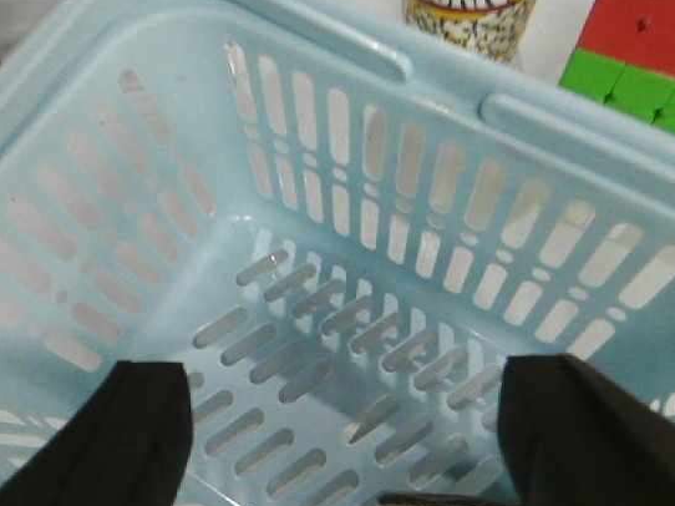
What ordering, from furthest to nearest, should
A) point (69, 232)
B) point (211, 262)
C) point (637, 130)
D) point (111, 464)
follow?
point (211, 262), point (69, 232), point (637, 130), point (111, 464)

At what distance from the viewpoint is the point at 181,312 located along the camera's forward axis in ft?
1.28

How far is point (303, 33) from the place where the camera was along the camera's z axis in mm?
258

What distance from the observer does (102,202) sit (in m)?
0.30

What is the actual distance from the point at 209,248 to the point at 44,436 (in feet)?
0.54

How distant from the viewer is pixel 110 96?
276mm

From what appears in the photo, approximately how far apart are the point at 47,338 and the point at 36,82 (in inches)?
4.97

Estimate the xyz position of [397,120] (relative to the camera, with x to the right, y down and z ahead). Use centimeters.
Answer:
(2.6, -5.8, 26.5)

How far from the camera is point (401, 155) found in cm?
28.4

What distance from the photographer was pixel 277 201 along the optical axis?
39.4cm

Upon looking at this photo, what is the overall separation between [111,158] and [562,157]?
204 mm

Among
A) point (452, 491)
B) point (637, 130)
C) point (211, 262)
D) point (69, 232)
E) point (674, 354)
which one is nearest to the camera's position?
point (637, 130)

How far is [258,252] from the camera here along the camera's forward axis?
16.02 inches

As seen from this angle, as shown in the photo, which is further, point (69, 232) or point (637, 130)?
point (69, 232)

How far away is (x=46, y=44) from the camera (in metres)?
0.24

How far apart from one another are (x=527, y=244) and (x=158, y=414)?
224 millimetres

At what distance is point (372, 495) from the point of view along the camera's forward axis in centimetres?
34.2

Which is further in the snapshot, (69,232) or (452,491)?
(452,491)

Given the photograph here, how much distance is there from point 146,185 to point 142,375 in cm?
24.4

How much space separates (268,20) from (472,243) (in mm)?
145

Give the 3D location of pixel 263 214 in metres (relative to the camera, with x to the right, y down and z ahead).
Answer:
(-0.050, -0.026, 0.410)

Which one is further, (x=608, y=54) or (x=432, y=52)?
(x=608, y=54)

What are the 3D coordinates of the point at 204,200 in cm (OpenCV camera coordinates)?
(-8.2, -3.3, 37.9)
